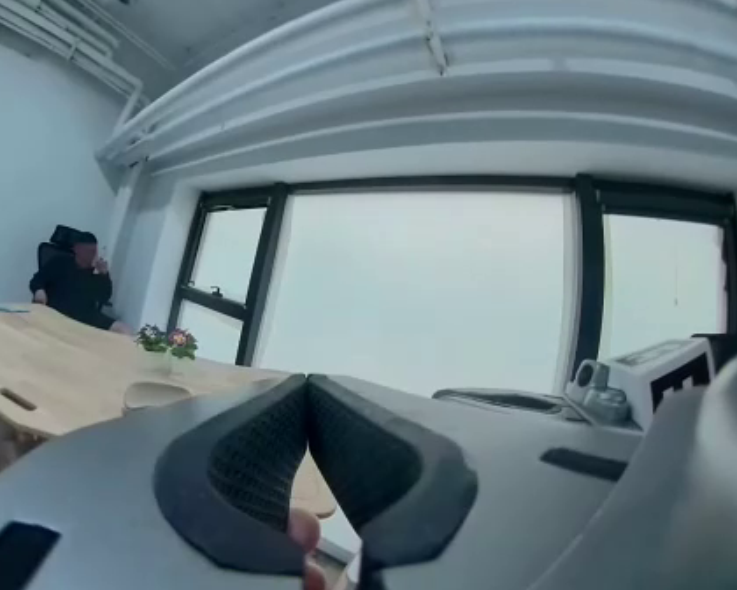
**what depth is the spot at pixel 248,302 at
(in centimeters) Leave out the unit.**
155

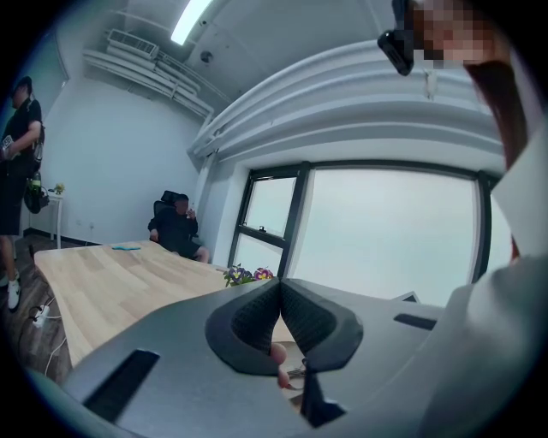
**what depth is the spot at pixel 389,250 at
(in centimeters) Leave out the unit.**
83

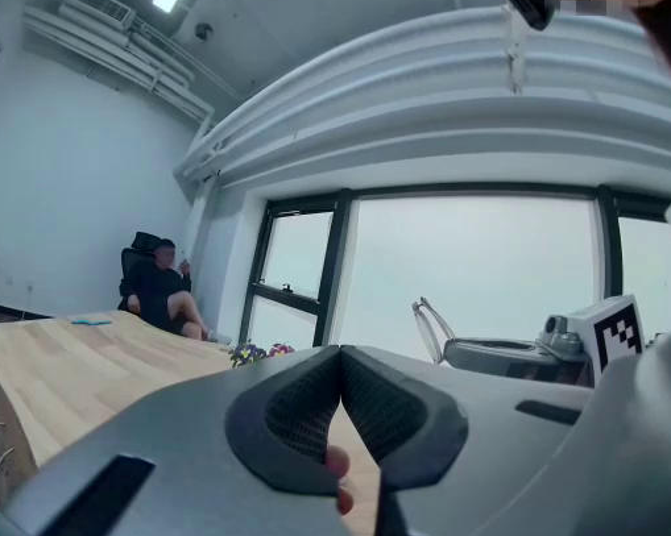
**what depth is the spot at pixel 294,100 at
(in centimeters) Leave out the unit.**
99

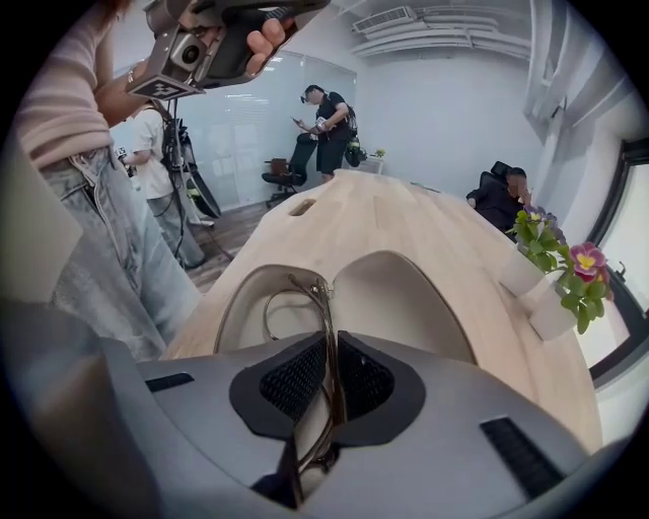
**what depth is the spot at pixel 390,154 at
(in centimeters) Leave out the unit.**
233

